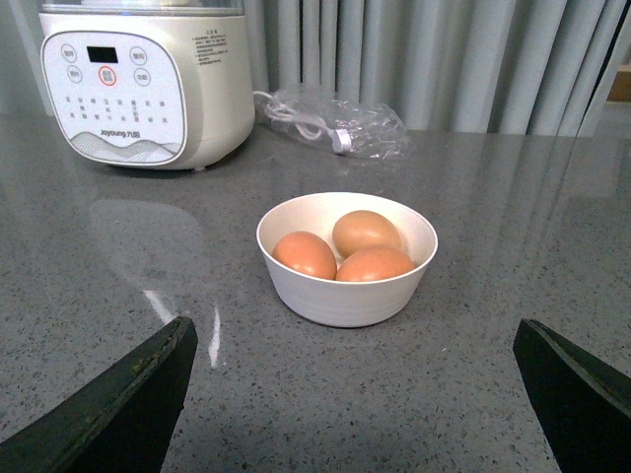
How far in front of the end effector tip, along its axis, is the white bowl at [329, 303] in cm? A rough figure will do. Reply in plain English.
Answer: For the fingertips to be even with the white bowl, the arm must advance 10 centimeters.
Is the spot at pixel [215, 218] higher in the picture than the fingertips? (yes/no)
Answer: Yes.
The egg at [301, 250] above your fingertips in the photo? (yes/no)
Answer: Yes.
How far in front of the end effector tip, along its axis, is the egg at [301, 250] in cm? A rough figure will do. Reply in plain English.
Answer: For the fingertips to be even with the egg at [301, 250], the arm must advance 14 centimeters.
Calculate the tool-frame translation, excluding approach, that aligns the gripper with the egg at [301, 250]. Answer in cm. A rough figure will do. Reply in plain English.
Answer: In the gripper frame, pointing the fingers straight at the egg at [301, 250] calls for a shift of 2 centimeters left and 6 centimeters down.
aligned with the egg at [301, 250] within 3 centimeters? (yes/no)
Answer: no
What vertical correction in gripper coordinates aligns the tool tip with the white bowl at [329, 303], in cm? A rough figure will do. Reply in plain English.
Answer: The gripper's vertical error to the white bowl at [329, 303], expressed in its own frame, is 8 centimeters down.
